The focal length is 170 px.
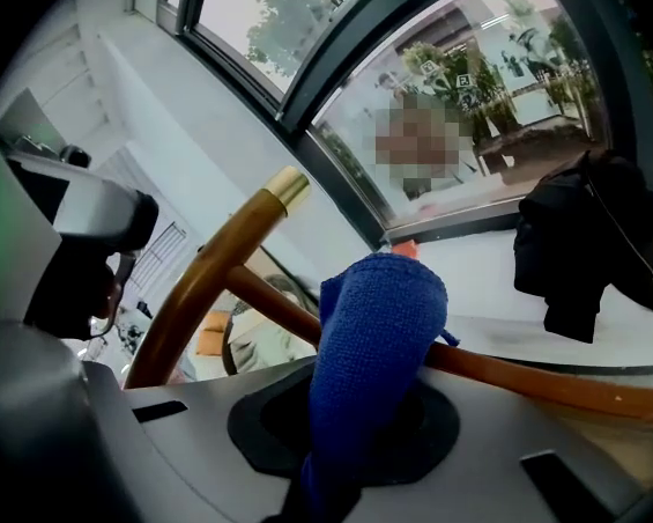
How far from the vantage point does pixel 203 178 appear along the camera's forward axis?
0.602m

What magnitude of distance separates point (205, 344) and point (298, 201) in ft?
4.546

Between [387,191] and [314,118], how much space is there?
0.470m

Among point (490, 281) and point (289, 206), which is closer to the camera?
point (289, 206)

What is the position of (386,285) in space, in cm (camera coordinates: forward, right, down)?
(6.0, 2.2, 0.9)

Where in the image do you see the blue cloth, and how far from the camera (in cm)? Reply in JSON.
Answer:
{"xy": [378, 323], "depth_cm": 5.5}

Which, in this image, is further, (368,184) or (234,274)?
(368,184)

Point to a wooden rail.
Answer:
(535,381)

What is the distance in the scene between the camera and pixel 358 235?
2.363 feet

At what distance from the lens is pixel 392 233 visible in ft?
2.330

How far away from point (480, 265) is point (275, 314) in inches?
19.41

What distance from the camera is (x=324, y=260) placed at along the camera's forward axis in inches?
25.16

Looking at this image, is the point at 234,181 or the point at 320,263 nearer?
the point at 234,181

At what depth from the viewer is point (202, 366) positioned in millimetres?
939

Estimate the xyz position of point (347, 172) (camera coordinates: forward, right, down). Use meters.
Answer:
(0.690, 0.082, -0.373)

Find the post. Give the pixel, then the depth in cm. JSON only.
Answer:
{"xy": [216, 275], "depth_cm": 9.7}

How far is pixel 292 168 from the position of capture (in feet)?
0.391

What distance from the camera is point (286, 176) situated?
4.56 inches

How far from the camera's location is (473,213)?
0.428 metres

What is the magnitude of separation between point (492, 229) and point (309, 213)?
1.957 ft
